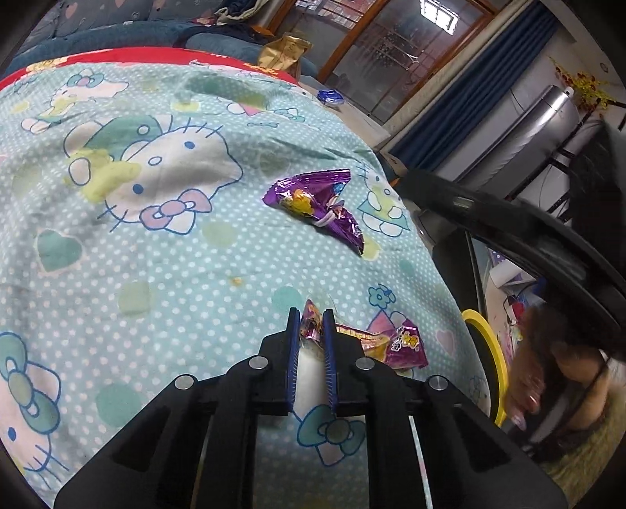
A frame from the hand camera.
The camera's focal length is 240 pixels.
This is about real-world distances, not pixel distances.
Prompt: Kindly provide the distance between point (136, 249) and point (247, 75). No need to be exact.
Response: 33 cm.

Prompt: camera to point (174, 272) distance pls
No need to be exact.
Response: 11 cm.

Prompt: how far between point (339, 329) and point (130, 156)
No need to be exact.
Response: 17 cm.

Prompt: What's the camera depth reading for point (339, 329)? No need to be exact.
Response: 13 cm.

